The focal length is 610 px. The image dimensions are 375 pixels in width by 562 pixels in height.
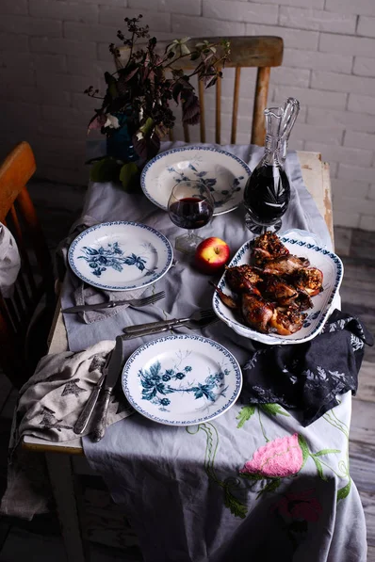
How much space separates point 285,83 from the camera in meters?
2.16

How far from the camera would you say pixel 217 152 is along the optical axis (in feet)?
5.09

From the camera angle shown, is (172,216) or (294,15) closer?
(172,216)

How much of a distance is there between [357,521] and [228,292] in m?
0.45

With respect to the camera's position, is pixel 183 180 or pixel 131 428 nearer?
pixel 131 428

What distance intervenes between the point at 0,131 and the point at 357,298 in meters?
1.57

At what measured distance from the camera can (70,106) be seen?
2.37 metres

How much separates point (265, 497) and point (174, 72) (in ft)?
2.92

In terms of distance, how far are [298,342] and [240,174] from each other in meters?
0.58

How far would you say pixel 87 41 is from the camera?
220cm

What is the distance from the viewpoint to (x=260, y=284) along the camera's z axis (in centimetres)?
115

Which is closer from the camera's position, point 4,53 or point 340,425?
point 340,425

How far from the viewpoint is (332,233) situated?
4.58 ft

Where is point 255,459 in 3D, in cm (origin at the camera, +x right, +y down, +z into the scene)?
(10, 27, 92)

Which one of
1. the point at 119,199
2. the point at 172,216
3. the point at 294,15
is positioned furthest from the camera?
the point at 294,15

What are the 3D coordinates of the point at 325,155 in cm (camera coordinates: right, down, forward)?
(52, -47, 231)

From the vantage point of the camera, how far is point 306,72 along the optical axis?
2121mm

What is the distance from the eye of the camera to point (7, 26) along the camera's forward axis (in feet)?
7.30

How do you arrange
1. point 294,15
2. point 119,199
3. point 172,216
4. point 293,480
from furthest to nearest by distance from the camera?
point 294,15 > point 119,199 > point 172,216 > point 293,480

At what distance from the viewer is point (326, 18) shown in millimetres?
2003

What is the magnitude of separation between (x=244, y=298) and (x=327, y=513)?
380 millimetres

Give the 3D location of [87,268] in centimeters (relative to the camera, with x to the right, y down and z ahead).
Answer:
(-20, -2, 124)

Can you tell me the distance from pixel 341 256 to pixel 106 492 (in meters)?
1.37
